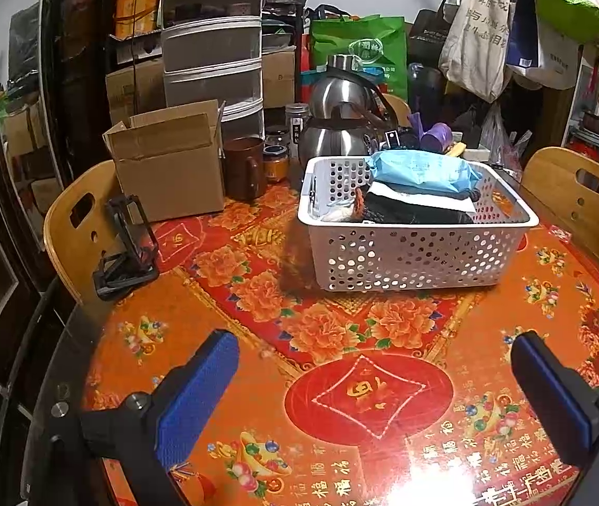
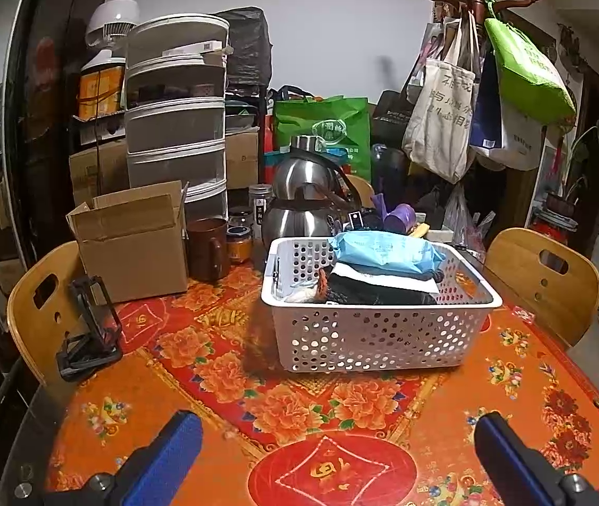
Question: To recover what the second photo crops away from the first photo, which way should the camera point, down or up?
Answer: down

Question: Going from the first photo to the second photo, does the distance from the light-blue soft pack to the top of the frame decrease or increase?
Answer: increase

